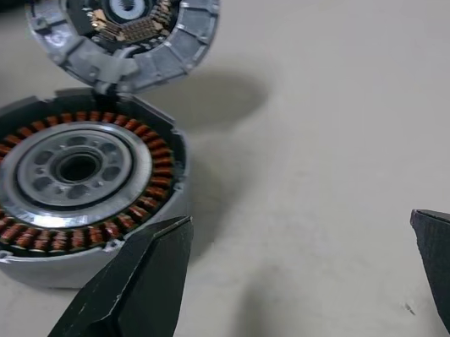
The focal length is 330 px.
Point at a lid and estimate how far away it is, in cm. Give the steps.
Position in the image: (128, 40)
Edge pixels: (37, 40), (211, 40)
Apparent span = 211 - 37 = 174 px
Real span ≈ 8.3 cm
Depth = focal length × real span / apparent span = 330 × 8.3 / 174 = 15.7 cm
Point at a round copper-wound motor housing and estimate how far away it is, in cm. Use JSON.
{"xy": [94, 166], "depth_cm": 14.6}
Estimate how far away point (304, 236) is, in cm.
16.4
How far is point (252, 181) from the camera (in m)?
0.181
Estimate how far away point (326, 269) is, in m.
0.155
